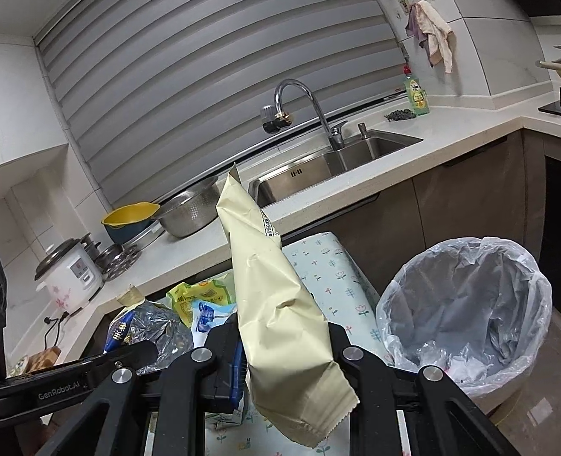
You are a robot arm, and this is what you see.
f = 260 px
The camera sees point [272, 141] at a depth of 114.8 cm.
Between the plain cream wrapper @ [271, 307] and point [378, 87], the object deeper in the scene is point [378, 87].
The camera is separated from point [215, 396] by 6.4 cm.
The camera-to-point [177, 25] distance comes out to 87.7 cm.
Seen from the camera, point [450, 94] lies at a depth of 85.5 cm.
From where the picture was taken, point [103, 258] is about 100.0 cm away.
